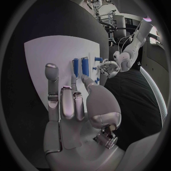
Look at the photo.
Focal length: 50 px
[INFO] Euclidean the point at (88, 66)–the cylinders near (85, 65): 12 mm
[INFO] the cylinders near (85, 65) distance to camera: 163 mm
[INFO] which nearer the point at (55, 45) or the point at (86, 50): the point at (55, 45)
